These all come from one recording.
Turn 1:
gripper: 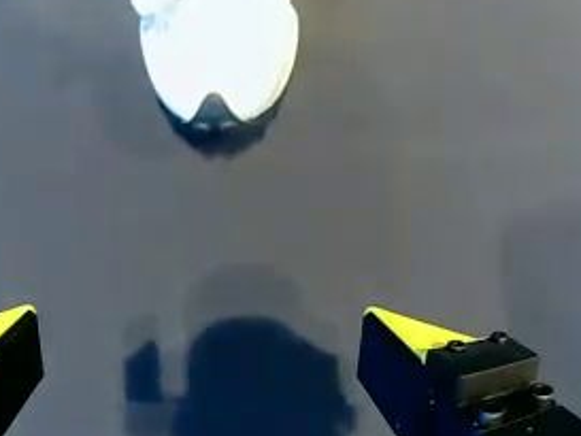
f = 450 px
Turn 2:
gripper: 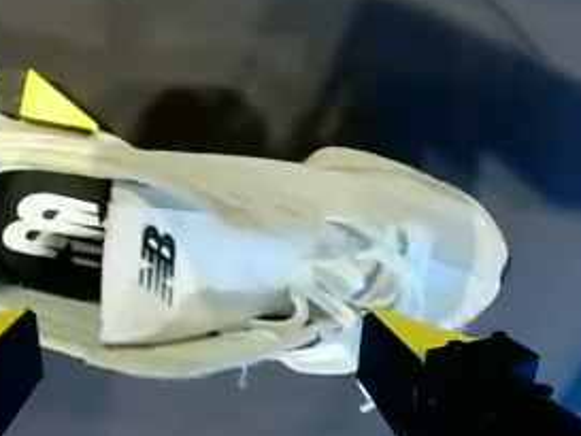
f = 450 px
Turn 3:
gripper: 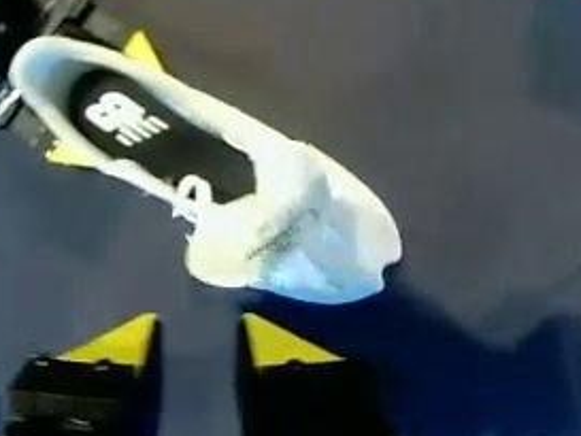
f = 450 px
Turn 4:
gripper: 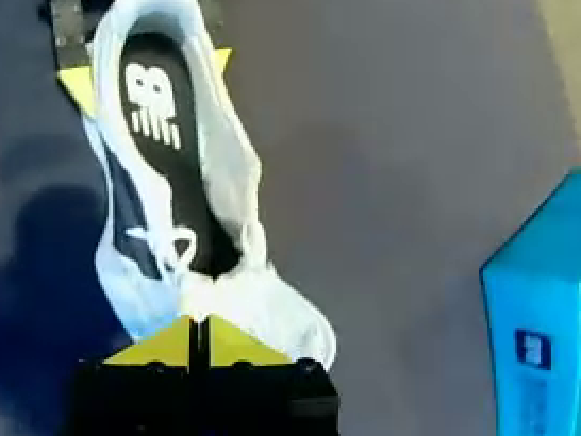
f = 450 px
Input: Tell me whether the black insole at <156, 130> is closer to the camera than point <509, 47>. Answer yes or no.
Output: Yes
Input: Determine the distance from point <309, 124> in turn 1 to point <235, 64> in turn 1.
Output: 7.9cm
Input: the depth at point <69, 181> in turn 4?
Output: 29.4cm
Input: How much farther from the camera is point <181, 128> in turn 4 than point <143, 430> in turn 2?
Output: 5.1cm
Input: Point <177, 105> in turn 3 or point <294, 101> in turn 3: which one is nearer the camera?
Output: Point <177, 105> in turn 3
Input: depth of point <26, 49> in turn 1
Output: 28.8cm
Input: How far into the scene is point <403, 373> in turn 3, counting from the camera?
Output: 34.8cm
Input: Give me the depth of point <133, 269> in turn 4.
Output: 28.0cm
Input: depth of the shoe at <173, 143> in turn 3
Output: 31.0cm
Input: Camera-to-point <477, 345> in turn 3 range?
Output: 34.8cm
